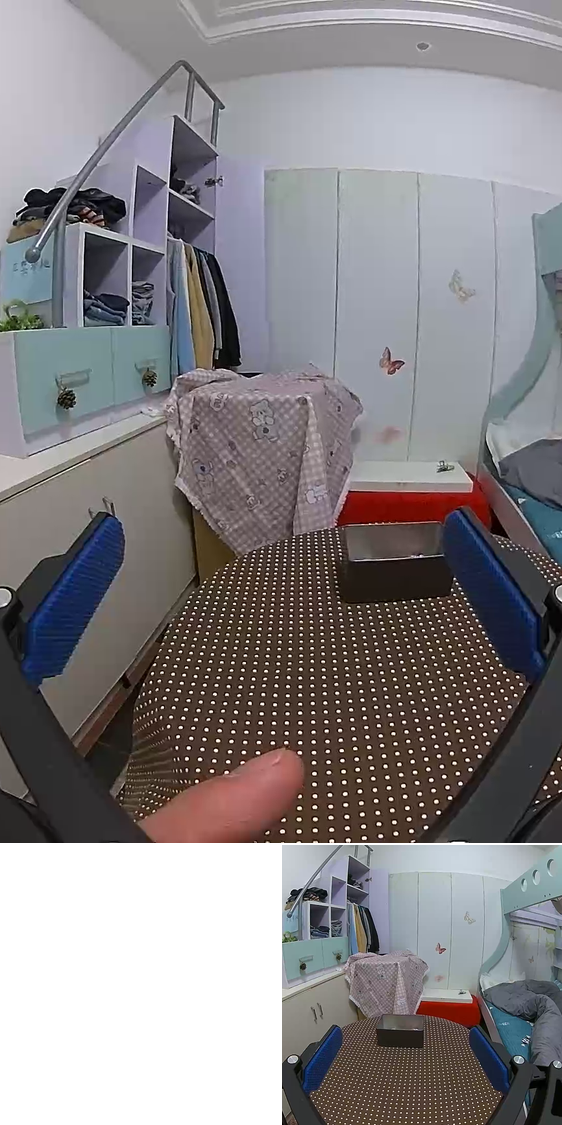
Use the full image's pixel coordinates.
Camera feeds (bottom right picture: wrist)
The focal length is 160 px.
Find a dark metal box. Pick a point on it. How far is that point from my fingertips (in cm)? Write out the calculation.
Where the fingertips would meet: at (406, 1025), depth ≈ 12.9 cm
Dark metal box: at (400, 1031), depth ≈ 43.8 cm
Forward = object depth - fingertip depth = 43.8 - 12.9 = 30.9 cm
Right of the fingertips ≈ -1.4 cm
Down from the fingertips ≈ 10.3 cm
Distance = sqrt(forward^2 + right^2 + down^2) = sqrt(30.9^2 + (-1.4)^2 + 10.3^2) = 32.6 cm
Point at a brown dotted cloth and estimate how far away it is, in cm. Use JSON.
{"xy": [406, 1084], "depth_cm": 31.7}
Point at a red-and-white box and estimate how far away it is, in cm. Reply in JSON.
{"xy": [446, 1004], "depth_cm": 158.4}
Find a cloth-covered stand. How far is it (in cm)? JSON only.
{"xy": [385, 982], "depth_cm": 125.3}
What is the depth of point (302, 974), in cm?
91.1
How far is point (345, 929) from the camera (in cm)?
138.1
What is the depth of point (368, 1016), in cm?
136.8
